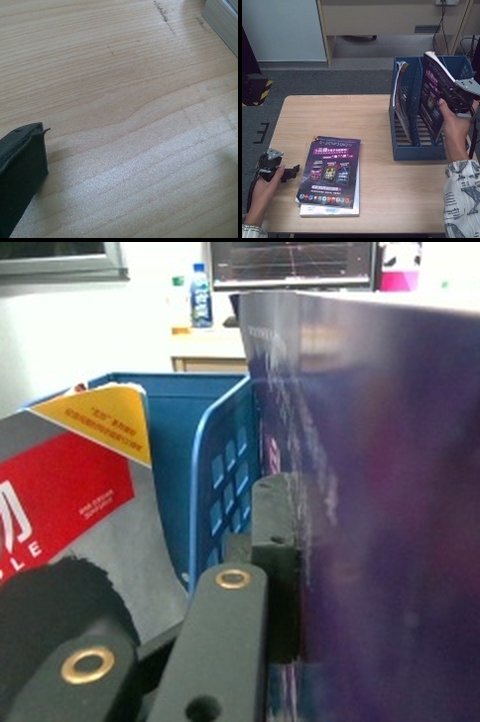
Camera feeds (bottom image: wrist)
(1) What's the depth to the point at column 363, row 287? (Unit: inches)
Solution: 60.1in
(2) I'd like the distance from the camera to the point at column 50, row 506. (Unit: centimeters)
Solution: 19.5cm
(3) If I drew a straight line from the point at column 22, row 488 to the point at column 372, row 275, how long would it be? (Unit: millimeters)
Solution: 1600mm
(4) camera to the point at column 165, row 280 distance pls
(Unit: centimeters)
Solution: 133.9cm
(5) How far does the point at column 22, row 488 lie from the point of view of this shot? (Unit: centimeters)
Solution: 18.3cm
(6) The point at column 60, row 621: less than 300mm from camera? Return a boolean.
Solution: true
